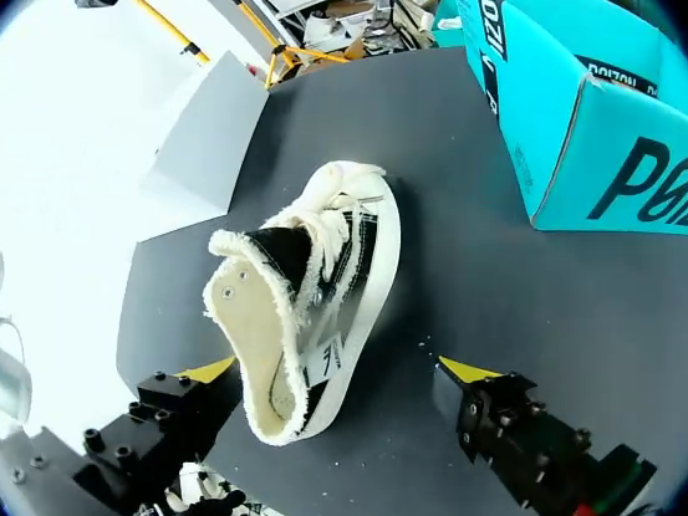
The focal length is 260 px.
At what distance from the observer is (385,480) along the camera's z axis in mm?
165

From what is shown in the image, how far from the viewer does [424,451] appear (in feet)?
0.535

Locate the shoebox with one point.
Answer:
[587, 138]

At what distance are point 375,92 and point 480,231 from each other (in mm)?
257

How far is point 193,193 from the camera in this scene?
1.007 feet

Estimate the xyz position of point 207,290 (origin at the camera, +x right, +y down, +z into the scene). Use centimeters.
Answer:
(-10.4, 2.4, 17.9)

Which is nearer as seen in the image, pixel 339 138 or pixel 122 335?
pixel 339 138

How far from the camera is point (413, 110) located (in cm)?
28.3

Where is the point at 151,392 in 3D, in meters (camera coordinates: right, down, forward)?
(-0.061, 0.042, 0.058)

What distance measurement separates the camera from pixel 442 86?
0.279m

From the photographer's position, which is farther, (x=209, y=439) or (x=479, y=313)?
(x=479, y=313)

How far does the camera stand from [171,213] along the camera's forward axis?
35.7cm

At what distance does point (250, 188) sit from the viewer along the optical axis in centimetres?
35.8

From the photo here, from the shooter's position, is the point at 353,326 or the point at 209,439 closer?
the point at 209,439

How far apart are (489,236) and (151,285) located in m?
0.557

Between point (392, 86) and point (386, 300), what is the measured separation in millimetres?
300

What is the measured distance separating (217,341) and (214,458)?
169 millimetres

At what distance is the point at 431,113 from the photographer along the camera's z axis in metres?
0.271
